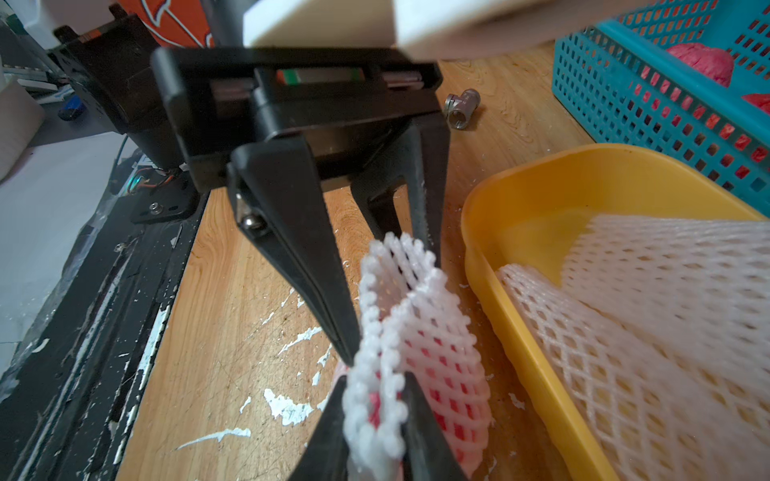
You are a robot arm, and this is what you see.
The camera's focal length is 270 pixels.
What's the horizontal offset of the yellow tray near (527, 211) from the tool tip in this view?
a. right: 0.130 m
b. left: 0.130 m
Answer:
a
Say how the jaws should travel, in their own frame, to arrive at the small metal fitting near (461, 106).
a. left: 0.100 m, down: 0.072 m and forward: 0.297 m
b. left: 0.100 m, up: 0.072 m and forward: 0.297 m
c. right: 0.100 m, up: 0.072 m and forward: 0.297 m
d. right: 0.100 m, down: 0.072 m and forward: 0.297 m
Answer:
c
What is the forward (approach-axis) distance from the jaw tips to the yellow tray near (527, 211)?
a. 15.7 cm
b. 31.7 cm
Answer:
a
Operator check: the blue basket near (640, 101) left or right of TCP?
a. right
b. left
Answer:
a
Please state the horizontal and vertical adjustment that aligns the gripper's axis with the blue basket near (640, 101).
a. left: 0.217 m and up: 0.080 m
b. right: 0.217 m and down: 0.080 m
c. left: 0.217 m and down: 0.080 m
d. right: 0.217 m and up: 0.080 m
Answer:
d
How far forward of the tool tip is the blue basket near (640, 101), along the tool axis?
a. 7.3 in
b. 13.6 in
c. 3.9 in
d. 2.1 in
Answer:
a
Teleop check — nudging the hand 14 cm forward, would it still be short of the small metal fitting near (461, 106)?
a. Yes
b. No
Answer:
a
